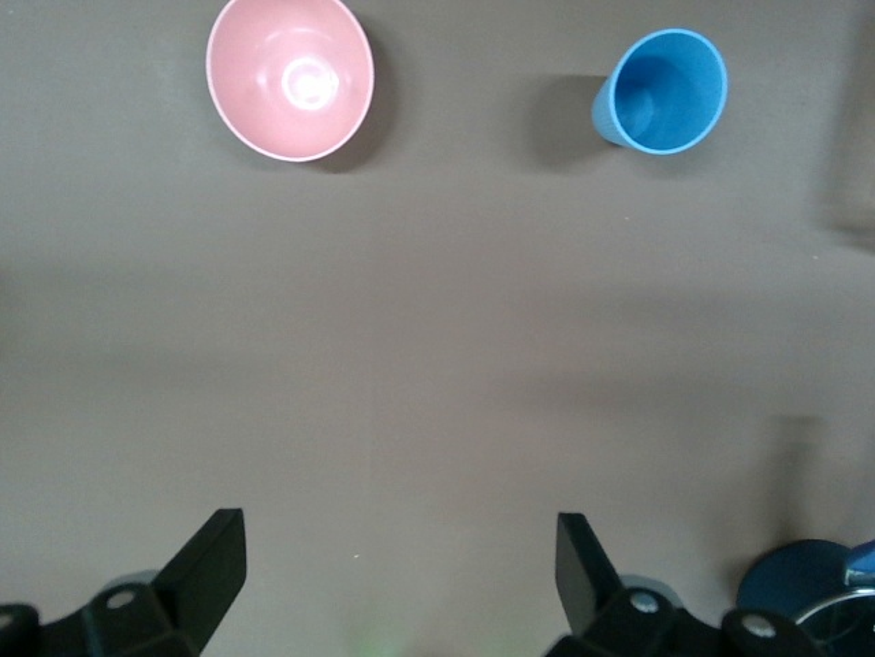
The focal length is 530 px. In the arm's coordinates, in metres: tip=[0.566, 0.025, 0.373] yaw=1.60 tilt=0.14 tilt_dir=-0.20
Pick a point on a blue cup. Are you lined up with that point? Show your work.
Blue cup: at (661, 101)
Where the gripper would land: (437, 296)
Offset right in the picture ≈ 0.196 m
Offset up in the picture ≈ 0.174 m
Picture right, in the arm's axes = (cos(yaw), sin(yaw)) = (cos(1.60), sin(1.60)) = (-0.029, 1.000)
Picture up, in the arm's axes = (-sin(yaw), cos(yaw)) = (-1.000, -0.029)
Move = offset right × picture right + offset up × picture up = 0.196 × (-0.029, 1.000) + 0.174 × (-1.000, -0.029) = (-0.180, 0.191) m
New position = tip + move = (0.566, 0.025) + (-0.180, 0.191) = (0.386, 0.216) m
Distance to move = √((-0.180)² + 0.191²) = 0.262 m
Lined up (within 0.02 m)? 0.262 ≥ 0.02, so no
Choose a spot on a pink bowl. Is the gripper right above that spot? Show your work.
Pink bowl: at (290, 62)
Where the gripper would land: (437, 296)
Offset right in the picture ≈ -0.125 m
Offset up in the picture ≈ 0.212 m
Picture right, in the arm's axes = (cos(yaw), sin(yaw)) = (cos(1.60), sin(1.60)) = (-0.029, 1.000)
Picture up, in the arm's axes = (-sin(yaw), cos(yaw)) = (-1.000, -0.029)
Move = offset right × picture right + offset up × picture up = -0.125 × (-0.029, 1.000) + 0.212 × (-1.000, -0.029) = (-0.208, -0.131) m
New position = tip + move = (0.566, 0.025) + (-0.208, -0.131) = (0.358, -0.106) m
Distance to move = √((-0.208)² + (-0.131)²) = 0.246 m
Lined up (within 0.02 m)? 0.246 ≥ 0.02, so no
